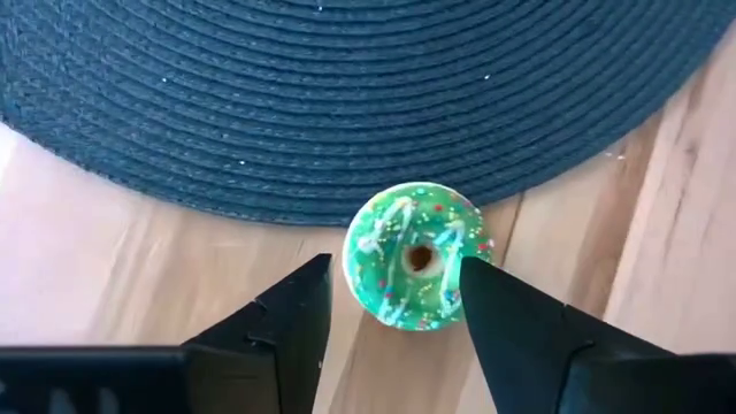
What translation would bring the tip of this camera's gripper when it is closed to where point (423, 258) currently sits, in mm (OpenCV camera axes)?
(7, -4, 10)

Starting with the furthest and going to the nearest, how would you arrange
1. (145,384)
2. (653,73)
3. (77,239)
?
1. (653,73)
2. (77,239)
3. (145,384)

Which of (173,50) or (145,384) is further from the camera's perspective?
(173,50)

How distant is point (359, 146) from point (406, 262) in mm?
47

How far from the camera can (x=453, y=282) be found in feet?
0.384

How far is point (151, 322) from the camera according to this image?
0.421ft

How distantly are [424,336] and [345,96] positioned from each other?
94 mm

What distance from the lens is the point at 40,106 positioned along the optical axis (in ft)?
0.417

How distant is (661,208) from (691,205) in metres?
0.013

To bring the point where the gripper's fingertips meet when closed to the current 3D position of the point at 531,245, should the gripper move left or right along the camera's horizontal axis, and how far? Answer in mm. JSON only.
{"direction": "right", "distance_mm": 52}

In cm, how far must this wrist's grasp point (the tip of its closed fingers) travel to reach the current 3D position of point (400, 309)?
1.3

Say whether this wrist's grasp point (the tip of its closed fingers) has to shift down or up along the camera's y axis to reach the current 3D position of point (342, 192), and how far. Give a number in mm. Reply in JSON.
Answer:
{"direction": "up", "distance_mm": 25}

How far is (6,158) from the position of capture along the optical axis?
12.7 centimetres

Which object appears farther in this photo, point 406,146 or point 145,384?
point 406,146

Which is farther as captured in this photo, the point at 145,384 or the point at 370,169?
the point at 370,169

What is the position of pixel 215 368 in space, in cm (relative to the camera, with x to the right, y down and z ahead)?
(-1.6, 1.6, 3.7)

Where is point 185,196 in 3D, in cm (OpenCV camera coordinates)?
(-6.5, -0.5, 13.1)

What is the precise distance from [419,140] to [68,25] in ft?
0.431

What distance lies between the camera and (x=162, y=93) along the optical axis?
0.132m

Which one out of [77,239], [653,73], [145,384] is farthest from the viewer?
[653,73]

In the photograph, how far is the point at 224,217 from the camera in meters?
0.133

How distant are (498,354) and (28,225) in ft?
0.510

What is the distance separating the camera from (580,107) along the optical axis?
14.7cm

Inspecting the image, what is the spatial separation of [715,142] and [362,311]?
162 mm

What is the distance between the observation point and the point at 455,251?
0.386 ft

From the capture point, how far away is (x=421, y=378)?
5.37 inches

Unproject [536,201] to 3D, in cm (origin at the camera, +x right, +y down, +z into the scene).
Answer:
(6.5, -0.3, 14.5)
